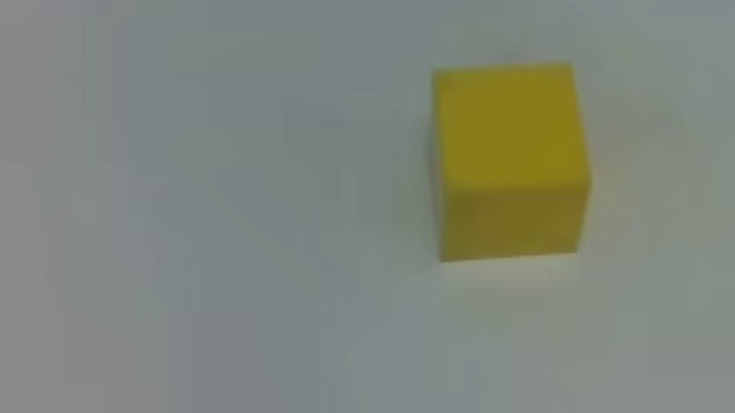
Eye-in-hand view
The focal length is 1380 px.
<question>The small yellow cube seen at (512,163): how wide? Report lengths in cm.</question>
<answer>4.1 centimeters</answer>
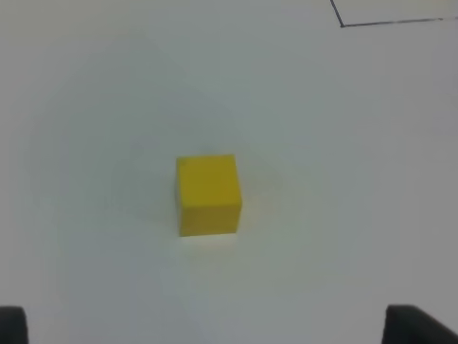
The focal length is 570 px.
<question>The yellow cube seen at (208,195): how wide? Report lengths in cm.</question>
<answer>4.1 centimeters</answer>
